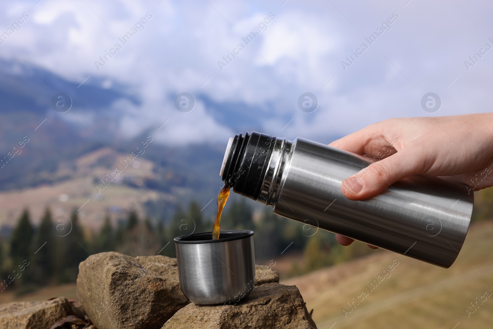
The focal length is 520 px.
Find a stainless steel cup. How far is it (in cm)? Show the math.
Position in the image: (216, 266)
Opposite edges: (178, 271), (254, 261)
Size in pixels = sqrt((254 - 178)**2 + (271 - 261)**2) = 77 px
Actual size ~ 6.8 cm
Distance from the camera = focal length * actual size / size in pixels = 520 * 6.8 / 77 = 45.9 cm
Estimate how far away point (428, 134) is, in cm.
47.9
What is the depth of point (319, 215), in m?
0.471
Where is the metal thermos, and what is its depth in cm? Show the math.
Position in the image: (327, 209)
Opposite edges: (225, 156), (465, 235)
Size in pixels = sqrt((465 - 225)**2 + (235 - 156)**2) = 253 px
Actual size ~ 22.6 cm
Distance from the camera = focal length * actual size / size in pixels = 520 * 22.6 / 253 = 46.5 cm
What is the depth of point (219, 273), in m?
0.456
